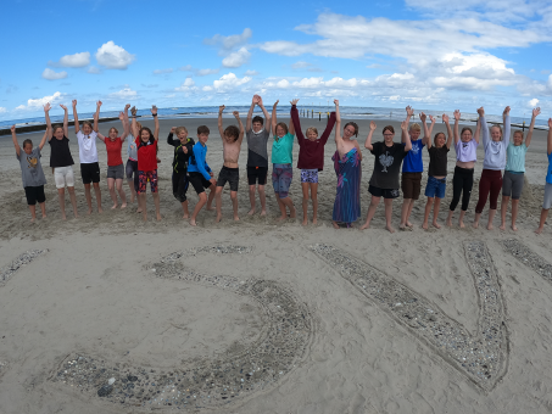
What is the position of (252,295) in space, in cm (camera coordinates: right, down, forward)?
(-31, 120, 550)

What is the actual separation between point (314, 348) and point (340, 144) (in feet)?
13.2

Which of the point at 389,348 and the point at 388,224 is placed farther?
the point at 388,224

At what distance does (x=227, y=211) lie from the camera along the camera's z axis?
892cm

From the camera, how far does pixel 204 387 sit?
3.79 meters

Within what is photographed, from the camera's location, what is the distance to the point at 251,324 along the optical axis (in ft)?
15.9

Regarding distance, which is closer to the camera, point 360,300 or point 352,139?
point 360,300

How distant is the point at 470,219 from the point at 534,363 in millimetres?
4742

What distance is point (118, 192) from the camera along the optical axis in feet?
30.5

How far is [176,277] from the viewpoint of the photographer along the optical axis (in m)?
5.99

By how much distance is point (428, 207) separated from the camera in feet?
25.4

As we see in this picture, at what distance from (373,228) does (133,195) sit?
18.0 feet

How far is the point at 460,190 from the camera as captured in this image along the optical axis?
24.9 feet

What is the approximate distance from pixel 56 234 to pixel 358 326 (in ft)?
19.3

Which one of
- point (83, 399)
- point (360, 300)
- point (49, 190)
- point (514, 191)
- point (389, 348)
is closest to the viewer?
point (83, 399)

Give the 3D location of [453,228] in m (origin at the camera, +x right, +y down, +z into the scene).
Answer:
(3.44, 0.41, 7.82)

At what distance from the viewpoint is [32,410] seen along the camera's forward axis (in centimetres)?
354

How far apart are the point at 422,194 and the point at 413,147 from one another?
12.4ft

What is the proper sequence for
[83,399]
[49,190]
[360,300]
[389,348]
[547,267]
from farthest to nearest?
[49,190], [547,267], [360,300], [389,348], [83,399]

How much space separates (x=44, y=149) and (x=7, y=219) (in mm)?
12174

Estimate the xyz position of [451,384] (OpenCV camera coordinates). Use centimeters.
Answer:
(167, 168, 385)

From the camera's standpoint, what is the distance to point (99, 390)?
376 centimetres

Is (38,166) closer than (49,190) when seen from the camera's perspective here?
Yes
